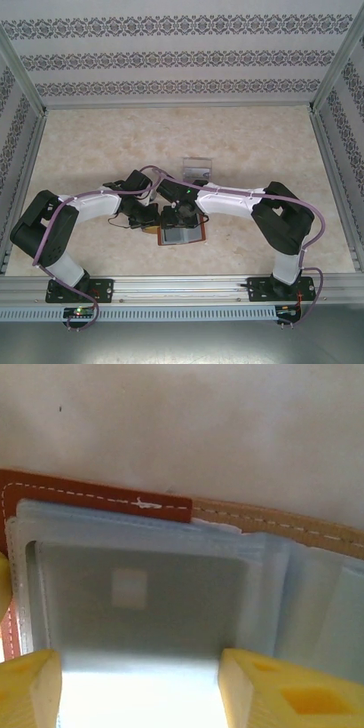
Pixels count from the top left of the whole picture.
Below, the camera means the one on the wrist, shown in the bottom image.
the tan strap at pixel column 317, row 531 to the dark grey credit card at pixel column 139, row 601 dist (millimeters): 47
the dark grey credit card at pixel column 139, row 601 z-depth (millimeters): 94
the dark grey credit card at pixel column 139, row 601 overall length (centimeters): 6
